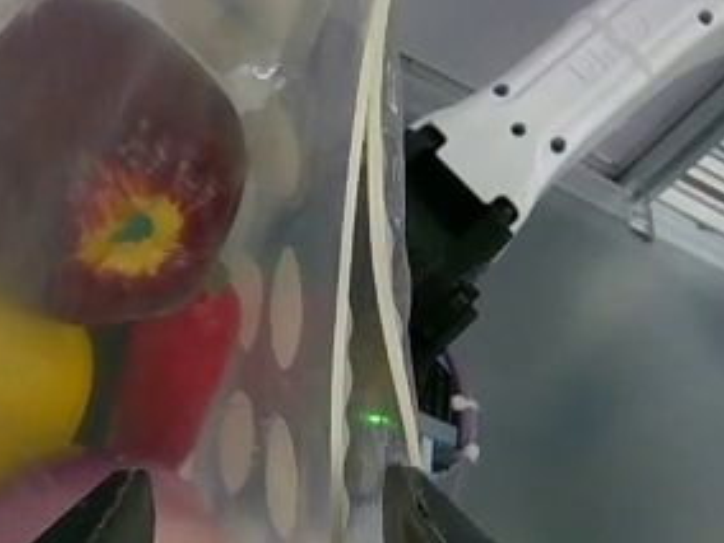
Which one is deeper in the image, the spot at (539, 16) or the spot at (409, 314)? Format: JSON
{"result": "spot at (539, 16)"}
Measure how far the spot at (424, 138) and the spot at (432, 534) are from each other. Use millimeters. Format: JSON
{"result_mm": 342}
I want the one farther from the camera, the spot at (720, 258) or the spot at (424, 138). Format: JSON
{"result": "spot at (720, 258)"}
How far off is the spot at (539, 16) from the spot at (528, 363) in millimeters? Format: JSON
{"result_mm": 256}
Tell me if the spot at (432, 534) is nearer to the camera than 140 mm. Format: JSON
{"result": true}
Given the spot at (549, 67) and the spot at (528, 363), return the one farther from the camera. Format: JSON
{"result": "spot at (528, 363)"}
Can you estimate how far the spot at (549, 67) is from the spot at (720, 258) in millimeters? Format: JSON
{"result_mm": 438}
